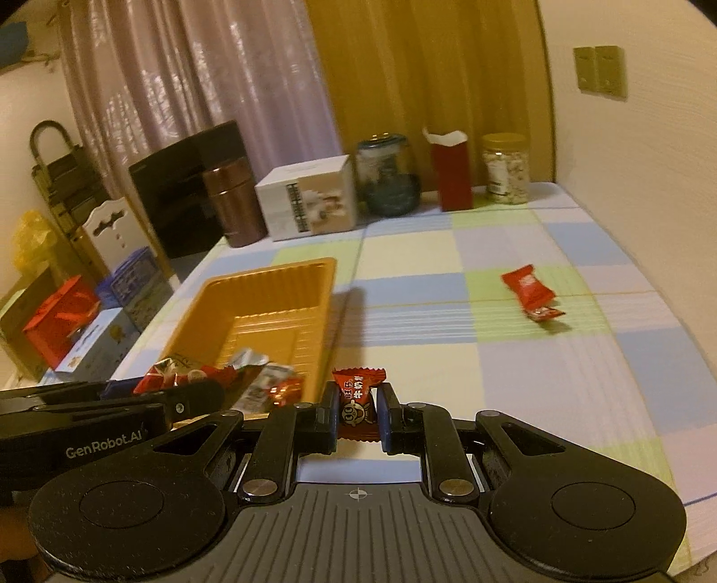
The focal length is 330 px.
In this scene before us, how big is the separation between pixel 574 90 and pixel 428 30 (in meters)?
0.323

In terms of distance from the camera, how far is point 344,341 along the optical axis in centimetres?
41.6

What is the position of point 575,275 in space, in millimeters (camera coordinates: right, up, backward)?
(315, 50, -407)

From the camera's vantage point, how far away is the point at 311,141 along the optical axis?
1.476 meters

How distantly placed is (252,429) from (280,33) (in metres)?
1.705

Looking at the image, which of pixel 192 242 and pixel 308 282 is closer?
pixel 308 282

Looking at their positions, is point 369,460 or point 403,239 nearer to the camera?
point 369,460

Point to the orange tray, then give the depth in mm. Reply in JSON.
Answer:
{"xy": [269, 287], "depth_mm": 482}

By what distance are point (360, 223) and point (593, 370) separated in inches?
20.93

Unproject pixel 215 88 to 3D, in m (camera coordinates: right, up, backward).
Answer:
(-0.709, 1.122, -1.312)

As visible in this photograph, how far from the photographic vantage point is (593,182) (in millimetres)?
488

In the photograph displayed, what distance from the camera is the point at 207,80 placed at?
127.7 cm

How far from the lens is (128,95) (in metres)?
1.277

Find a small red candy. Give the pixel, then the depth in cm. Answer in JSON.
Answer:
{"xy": [357, 402], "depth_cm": 13.0}

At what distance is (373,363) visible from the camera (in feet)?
1.231

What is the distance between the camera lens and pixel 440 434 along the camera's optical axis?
0.078 m

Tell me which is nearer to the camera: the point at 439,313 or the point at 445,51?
the point at 439,313

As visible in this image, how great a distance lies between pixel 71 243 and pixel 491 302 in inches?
86.58

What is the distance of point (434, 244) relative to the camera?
21.82 inches
